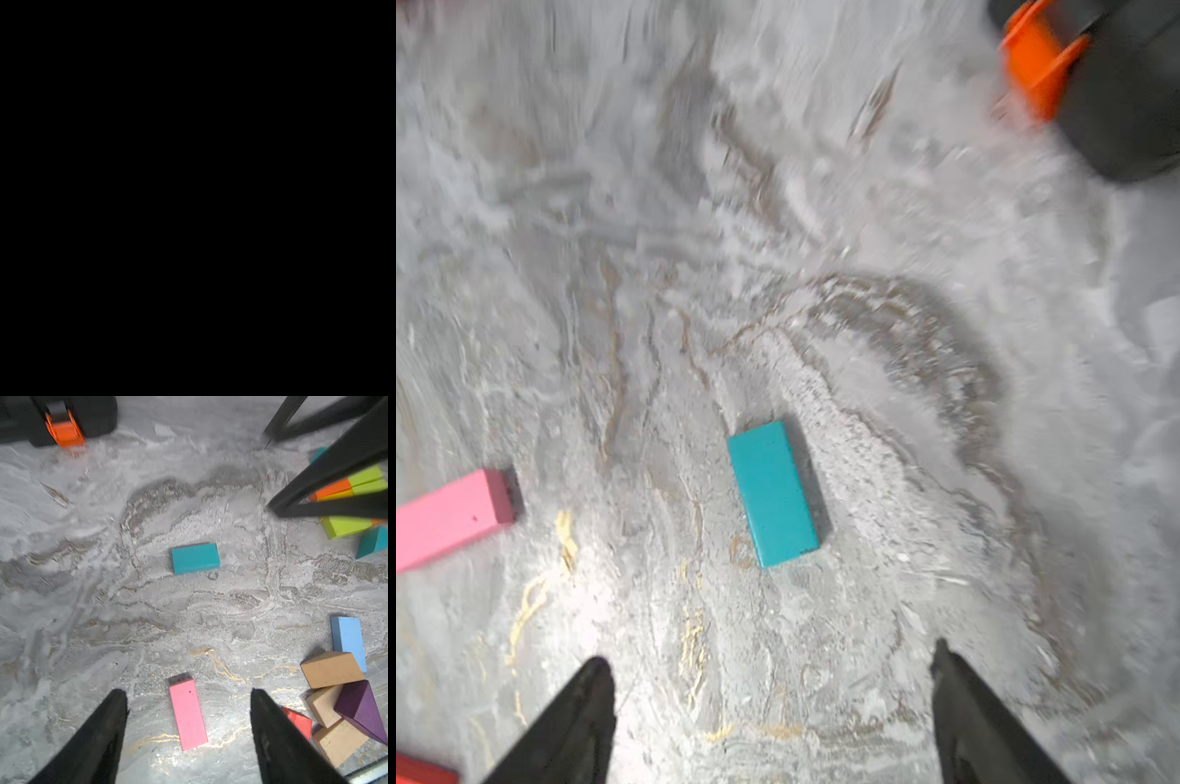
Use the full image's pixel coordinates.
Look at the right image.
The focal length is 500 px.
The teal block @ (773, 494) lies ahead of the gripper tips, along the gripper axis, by 13 cm.
